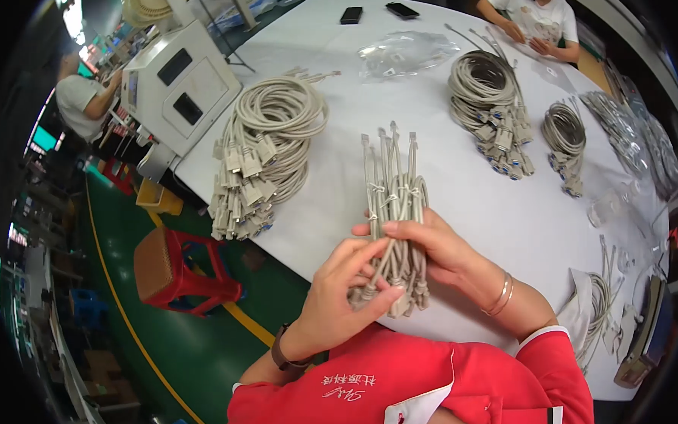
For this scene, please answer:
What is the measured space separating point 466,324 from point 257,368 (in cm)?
34.4

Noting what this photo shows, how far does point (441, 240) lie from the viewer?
22.7cm

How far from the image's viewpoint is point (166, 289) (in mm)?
743

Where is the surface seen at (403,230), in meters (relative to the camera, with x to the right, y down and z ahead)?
(0.065, 0.019, 0.233)

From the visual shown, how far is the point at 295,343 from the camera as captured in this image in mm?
220

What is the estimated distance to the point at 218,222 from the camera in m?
0.410

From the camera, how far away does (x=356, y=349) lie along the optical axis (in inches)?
9.53

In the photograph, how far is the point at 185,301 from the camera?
3.300 feet

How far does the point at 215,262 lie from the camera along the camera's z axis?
1.030 m

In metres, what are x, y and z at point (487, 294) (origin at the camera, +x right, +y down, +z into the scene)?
(0.183, 0.103, 0.233)

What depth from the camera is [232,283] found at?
1.078m

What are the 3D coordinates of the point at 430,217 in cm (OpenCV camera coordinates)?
(10.6, 0.7, 25.5)

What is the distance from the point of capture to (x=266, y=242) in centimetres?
44.9
